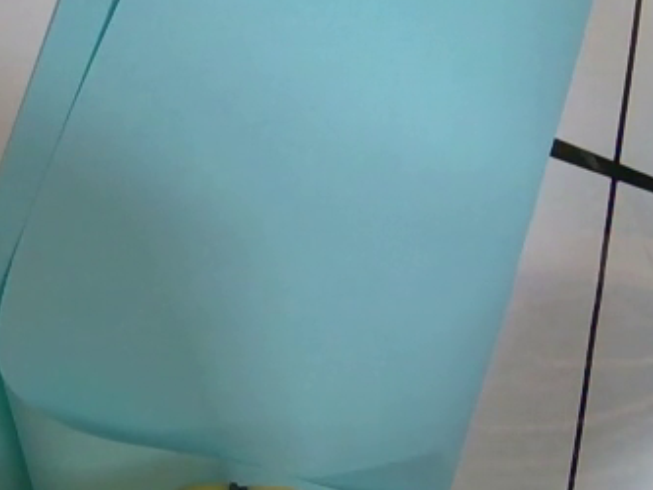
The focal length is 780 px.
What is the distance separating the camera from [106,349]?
8.0 cm

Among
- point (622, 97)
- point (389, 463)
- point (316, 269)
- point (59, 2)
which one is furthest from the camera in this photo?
point (622, 97)

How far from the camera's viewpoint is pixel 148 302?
0.08 meters

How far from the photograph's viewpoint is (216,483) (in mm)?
89

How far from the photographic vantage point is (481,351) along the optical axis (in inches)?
5.83

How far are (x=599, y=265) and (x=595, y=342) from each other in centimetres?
1.9

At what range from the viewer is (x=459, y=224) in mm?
136

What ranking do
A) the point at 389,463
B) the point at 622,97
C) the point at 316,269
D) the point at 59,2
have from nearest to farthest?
the point at 59,2 → the point at 316,269 → the point at 389,463 → the point at 622,97

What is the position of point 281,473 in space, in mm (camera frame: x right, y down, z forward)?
(-6, 31, 105)

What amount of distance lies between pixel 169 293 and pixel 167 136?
1.7 cm

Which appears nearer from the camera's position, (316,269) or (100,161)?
(100,161)

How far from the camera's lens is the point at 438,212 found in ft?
0.43

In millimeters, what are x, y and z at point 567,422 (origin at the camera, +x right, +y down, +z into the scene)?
(55, 41, 187)

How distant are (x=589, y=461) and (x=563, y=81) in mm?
96

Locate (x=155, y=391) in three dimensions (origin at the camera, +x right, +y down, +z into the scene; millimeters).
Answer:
(-19, 17, 86)

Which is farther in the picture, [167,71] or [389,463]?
[389,463]

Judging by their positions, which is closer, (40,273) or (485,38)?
(40,273)

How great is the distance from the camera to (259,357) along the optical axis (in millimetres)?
99

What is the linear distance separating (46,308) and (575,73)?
0.422 ft

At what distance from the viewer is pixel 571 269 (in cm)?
17.7

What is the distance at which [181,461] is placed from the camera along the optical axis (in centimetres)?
8.9

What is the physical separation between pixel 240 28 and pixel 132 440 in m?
0.05
